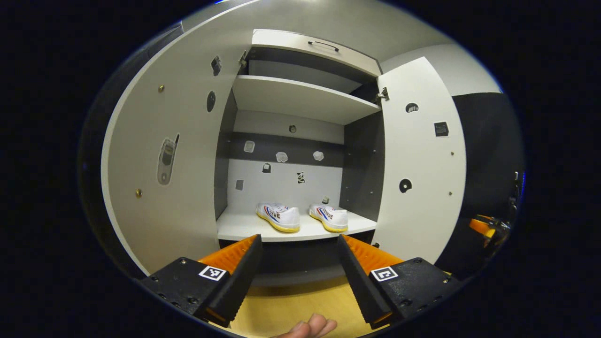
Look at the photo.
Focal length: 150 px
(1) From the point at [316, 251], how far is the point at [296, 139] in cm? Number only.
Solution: 52.5
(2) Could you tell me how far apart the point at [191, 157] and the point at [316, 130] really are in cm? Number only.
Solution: 53.3
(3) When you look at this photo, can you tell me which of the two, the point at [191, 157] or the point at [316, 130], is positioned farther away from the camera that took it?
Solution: point at [316, 130]
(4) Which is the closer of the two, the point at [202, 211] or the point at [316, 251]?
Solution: point at [202, 211]
